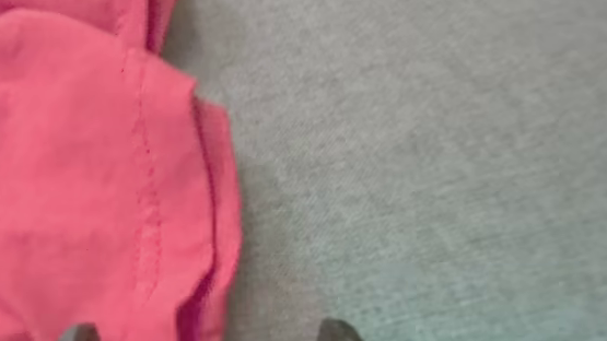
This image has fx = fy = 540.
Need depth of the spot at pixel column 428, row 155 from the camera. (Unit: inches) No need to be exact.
5 inches
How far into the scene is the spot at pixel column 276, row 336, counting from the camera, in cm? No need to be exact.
10 centimetres
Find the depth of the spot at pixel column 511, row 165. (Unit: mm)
126 millimetres
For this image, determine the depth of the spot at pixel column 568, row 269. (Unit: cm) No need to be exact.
11 centimetres
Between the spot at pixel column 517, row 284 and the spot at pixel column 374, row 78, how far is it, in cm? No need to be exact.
7 centimetres
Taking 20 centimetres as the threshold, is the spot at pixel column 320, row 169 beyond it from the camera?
No
